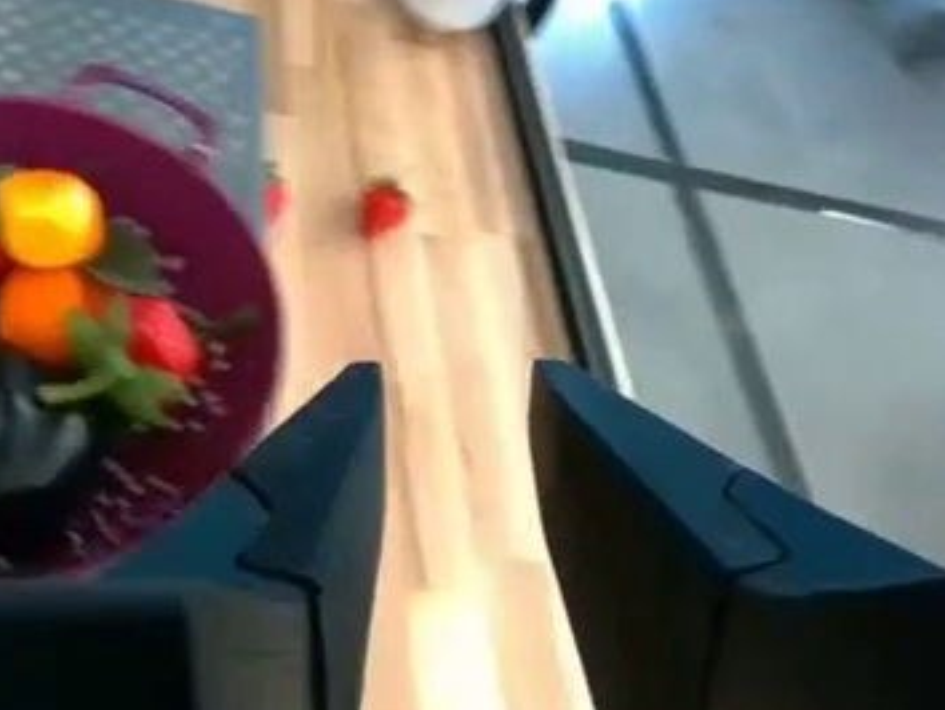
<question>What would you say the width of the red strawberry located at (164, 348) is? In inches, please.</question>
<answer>0.7 in</answer>
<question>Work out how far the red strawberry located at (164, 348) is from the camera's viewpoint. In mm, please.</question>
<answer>239 mm</answer>
